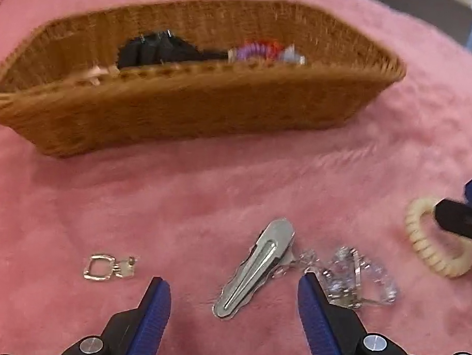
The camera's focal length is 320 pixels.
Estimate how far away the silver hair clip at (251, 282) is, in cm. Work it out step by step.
Physical size ≈ 5.3 cm
Edges: (227, 318), (292, 224)
Size in pixels = √((292 - 227)² + (318 - 224)²) = 114 px
Depth = focal length × physical size / size in pixels = 320 × 5.3 / 114 = 14.9 cm
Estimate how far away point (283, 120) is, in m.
0.21
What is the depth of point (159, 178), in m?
0.18
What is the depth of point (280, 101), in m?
0.19
